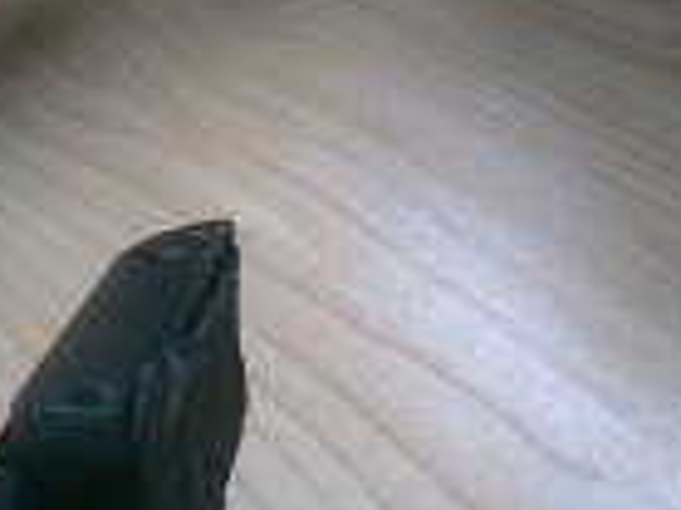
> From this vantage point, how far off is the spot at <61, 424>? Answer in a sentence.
It's about 69 mm away.
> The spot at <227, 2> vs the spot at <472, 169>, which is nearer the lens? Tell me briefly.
Should be the spot at <472, 169>.
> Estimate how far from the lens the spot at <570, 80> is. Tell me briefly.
Roughly 212 mm.
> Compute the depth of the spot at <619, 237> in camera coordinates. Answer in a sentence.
I'd say 189 mm.
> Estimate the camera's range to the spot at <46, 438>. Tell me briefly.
Somewhere near 70 mm.
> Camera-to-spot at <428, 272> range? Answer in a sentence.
It's 201 mm away.
